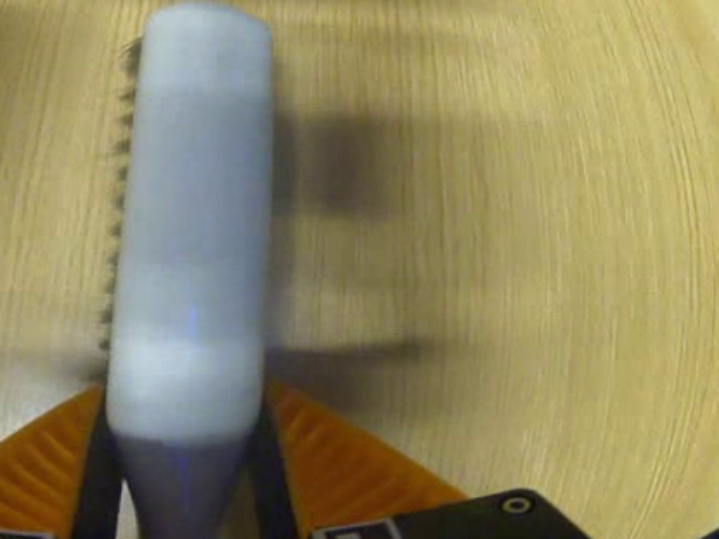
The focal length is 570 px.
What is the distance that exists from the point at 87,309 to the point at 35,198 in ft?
0.116

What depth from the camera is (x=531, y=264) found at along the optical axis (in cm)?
15.5

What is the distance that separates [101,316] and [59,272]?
1.6 centimetres

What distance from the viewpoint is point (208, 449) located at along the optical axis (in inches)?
4.29

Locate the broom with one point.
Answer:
[186, 207]

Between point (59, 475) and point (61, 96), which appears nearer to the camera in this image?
point (59, 475)

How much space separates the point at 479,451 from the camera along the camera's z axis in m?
0.149

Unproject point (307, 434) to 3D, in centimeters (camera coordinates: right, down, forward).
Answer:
(-0.8, 3.9, 11.3)

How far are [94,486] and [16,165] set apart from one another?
0.306 ft

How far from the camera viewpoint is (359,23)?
14.7cm

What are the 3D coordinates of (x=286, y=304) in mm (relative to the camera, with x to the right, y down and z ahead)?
(-17, 10, 136)

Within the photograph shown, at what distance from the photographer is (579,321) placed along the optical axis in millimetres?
159

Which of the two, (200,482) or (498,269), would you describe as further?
(498,269)

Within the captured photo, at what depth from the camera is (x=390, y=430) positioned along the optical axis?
0.466ft

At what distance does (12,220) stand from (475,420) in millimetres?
138

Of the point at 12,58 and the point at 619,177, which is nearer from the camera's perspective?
the point at 12,58

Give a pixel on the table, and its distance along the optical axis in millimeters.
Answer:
(527, 123), 159 millimeters

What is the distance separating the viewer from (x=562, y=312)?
15.8 centimetres

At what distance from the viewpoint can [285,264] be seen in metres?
0.137
